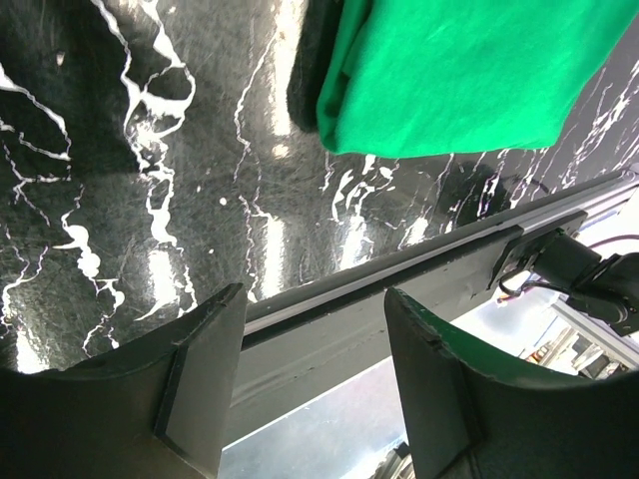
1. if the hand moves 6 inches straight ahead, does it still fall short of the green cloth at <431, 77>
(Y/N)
N.
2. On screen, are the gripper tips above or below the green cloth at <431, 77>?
Below.
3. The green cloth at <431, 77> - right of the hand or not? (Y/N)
Y.
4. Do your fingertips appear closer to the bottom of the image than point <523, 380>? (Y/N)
N.
